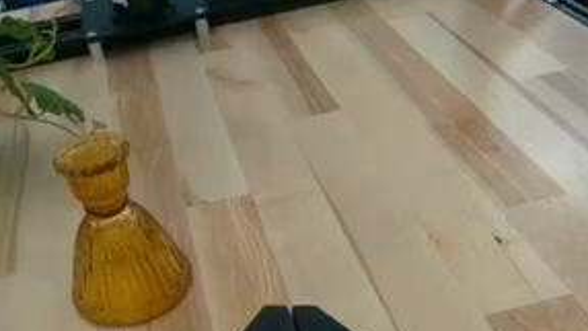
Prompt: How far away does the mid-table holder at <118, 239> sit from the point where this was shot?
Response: 355 mm

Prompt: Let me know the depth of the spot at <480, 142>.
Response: 477 mm

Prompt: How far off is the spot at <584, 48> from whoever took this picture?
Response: 578 mm

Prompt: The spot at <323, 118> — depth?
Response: 527 mm

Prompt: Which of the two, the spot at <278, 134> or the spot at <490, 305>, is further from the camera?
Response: the spot at <278, 134>

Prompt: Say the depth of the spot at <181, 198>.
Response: 456 mm

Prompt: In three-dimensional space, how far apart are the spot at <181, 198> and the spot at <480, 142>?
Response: 210 mm

